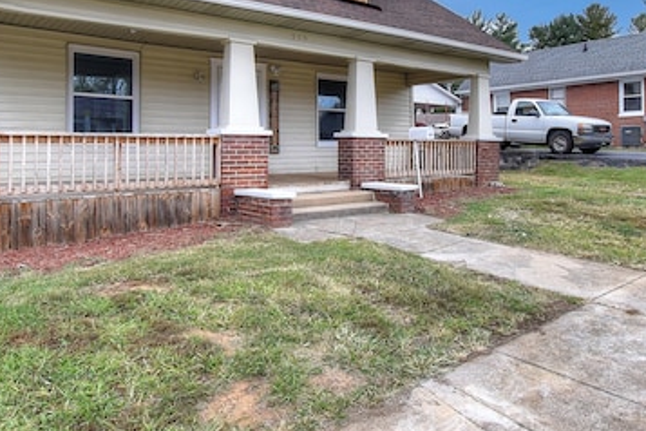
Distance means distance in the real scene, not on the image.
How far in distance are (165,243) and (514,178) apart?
9651 millimetres

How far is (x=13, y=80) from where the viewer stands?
7637 millimetres

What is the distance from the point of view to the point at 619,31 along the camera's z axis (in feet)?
134

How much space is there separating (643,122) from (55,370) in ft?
77.9

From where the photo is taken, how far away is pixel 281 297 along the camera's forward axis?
402cm

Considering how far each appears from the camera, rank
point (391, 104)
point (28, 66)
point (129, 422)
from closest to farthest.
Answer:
point (129, 422) < point (28, 66) < point (391, 104)

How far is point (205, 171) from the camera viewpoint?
742 cm

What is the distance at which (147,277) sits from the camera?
4.63 metres

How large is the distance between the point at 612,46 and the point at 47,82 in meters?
24.3

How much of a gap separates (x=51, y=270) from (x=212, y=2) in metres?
3.89

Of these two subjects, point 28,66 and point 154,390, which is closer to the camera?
point 154,390

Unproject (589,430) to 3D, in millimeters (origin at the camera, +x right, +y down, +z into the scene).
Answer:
(1206, 953, 2369)

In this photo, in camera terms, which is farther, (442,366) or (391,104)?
(391,104)

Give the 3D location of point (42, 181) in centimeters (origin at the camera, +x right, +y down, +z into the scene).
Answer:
(-350, -46, 655)

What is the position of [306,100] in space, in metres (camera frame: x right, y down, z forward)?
(-0.34, -2.49, 10.64)

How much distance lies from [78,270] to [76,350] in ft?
6.76

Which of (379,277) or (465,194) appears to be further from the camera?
(465,194)

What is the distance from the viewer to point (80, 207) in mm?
6247

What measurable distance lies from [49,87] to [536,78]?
22.0m

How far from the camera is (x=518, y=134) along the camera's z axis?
55.9ft

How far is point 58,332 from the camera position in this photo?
3382mm

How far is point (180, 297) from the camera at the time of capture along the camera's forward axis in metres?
4.03

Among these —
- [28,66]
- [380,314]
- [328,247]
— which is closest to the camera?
[380,314]
